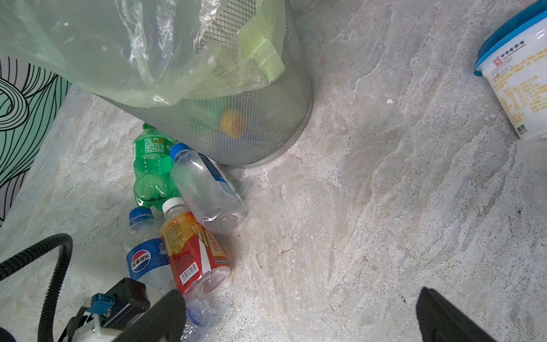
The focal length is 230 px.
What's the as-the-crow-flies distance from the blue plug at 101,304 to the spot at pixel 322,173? Roughly 10.8 in.
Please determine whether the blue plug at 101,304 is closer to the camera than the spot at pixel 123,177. Yes.
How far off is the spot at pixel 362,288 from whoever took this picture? Roughly 10.3 in.
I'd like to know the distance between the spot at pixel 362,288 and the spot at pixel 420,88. Roughly 10.2 in.
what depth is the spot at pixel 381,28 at Roughly 14.3 in.
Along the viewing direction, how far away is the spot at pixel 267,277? Roughly 12.2 in.
